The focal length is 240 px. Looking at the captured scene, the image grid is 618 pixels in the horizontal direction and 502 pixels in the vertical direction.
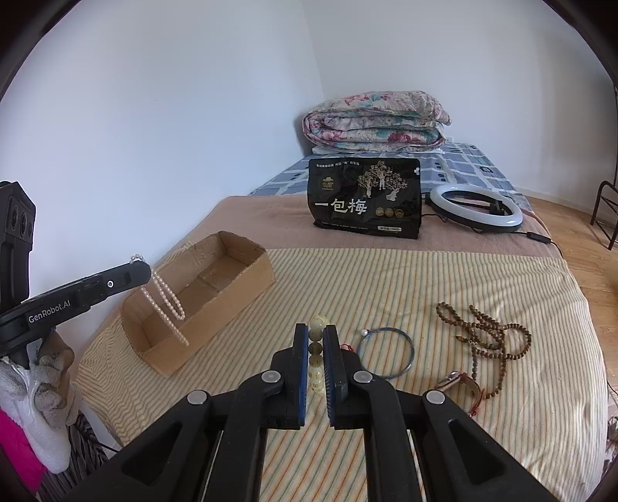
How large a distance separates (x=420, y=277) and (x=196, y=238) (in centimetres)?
56.3

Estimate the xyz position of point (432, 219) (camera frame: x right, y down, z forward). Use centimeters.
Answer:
(26.7, -10.7, 47.0)

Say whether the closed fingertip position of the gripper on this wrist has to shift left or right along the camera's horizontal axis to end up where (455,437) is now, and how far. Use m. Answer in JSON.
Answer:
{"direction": "right", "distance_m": 0.040}

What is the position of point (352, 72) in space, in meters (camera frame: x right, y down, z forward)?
(0.271, -1.295, 1.161)

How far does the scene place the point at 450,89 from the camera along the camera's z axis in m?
0.982

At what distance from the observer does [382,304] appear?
321mm

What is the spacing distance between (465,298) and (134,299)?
0.553 metres

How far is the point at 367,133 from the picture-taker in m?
1.018

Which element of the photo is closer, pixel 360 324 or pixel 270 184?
pixel 360 324

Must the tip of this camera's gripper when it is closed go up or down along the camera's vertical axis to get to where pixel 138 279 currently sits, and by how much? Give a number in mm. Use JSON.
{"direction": "up", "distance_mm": 28}

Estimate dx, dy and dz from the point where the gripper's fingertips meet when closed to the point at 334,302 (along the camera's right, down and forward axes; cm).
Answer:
(3.3, 1.3, 21.0)

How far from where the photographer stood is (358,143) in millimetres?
1066

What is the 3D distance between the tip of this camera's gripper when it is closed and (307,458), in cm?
16.1

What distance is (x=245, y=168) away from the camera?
0.841m

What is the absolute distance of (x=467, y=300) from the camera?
0.286 m

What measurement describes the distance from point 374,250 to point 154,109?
0.681 m

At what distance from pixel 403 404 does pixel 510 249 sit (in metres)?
0.465

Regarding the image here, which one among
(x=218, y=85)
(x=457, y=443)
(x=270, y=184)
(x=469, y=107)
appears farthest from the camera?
(x=469, y=107)

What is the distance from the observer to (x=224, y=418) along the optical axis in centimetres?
6.1

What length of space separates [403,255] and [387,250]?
0.097 feet

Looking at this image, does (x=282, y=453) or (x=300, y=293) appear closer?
(x=282, y=453)

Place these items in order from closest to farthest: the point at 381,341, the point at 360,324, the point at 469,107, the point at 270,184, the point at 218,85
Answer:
1. the point at 381,341
2. the point at 360,324
3. the point at 218,85
4. the point at 270,184
5. the point at 469,107

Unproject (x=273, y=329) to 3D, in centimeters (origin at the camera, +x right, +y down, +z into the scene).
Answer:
(-5.2, 8.5, 32.0)

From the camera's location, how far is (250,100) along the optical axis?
2.524 feet

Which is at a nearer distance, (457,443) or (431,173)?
(457,443)

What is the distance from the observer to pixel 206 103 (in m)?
0.593

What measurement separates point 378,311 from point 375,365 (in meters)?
0.081
